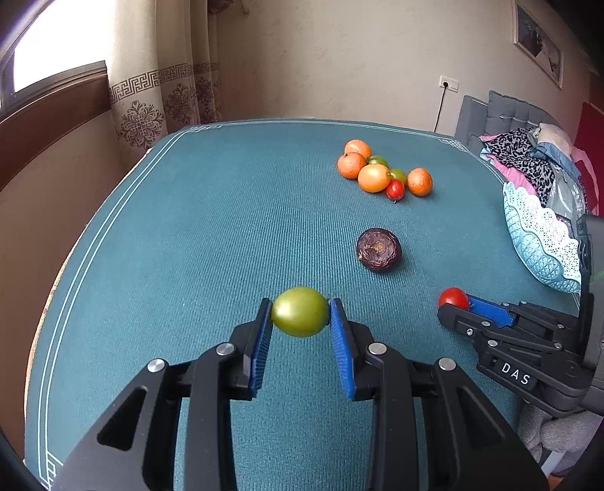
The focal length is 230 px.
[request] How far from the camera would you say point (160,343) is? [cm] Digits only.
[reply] 14.5
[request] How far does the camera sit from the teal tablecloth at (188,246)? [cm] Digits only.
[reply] 21.3
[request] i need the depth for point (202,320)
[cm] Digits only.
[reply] 16.3
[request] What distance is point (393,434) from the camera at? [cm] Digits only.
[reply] 4.0
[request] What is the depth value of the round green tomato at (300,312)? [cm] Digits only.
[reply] 10.8
